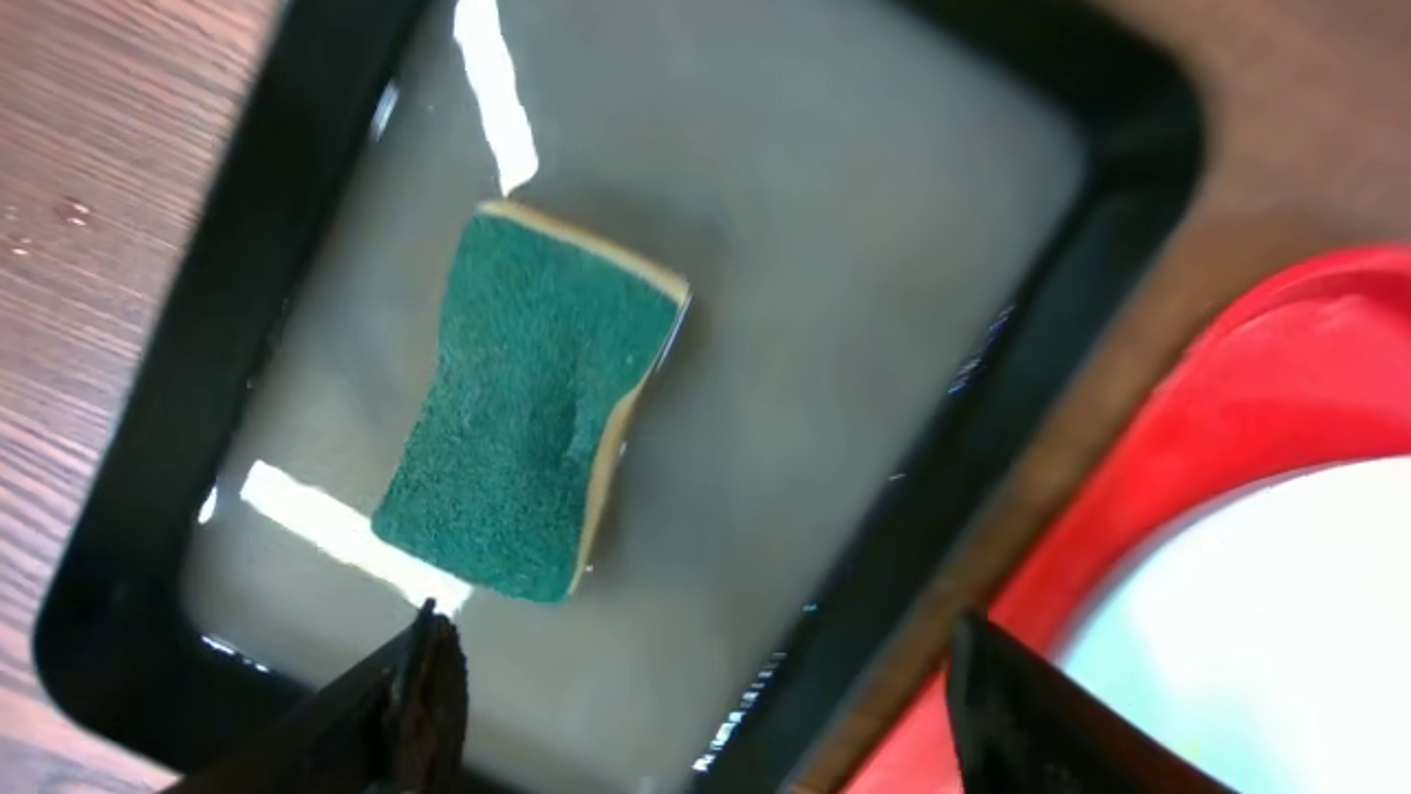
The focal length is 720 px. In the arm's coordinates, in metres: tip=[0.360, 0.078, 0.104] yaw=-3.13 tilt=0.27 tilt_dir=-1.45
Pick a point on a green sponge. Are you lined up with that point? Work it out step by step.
Green sponge: at (530, 398)
Spot straight below the gripper: (717, 445)
Offset right in the image ≈ -0.045 m
Offset up in the image ≈ 0.019 m
Image right, in the arm's axes = (cos(yaw), sin(yaw)) = (cos(-3.13), sin(-3.13)) = (-1.000, -0.012)
Image up, in the arm's axes = (-sin(yaw), cos(yaw)) = (0.012, -1.000)
Move = offset right * image right + offset up * image up = -0.045 * (-1.000, -0.012) + 0.019 * (0.012, -1.000) = (0.045, -0.018) m
Goal = tip + move = (0.360, 0.078) + (0.045, -0.018) = (0.405, 0.060) m
Distance to move = sqrt(0.045^2 + (-0.018)^2) = 0.048 m
Lined up (within 0.02 m)? 0.048 >= 0.02, so no
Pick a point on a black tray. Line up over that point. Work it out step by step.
Black tray: at (1103, 133)
Spot straight below the gripper: (717, 445)
Offset right in the image ≈ 0.096 m
Offset up in the image ≈ 0.084 m
Image right, in the arm's axes = (cos(yaw), sin(yaw)) = (cos(-3.13), sin(-3.13)) = (-1.000, -0.012)
Image up, in the arm's axes = (-sin(yaw), cos(yaw)) = (0.012, -1.000)
Move = offset right * image right + offset up * image up = 0.096 * (-1.000, -0.012) + 0.084 * (0.012, -1.000) = (-0.095, -0.085) m
Goal = tip + move = (0.360, 0.078) + (-0.095, -0.085) = (0.265, -0.007) m
Distance to move = sqrt((-0.095)^2 + (-0.085)^2) = 0.127 m
Lined up already (within 0.02 m)? 0.127 >= 0.02, so no
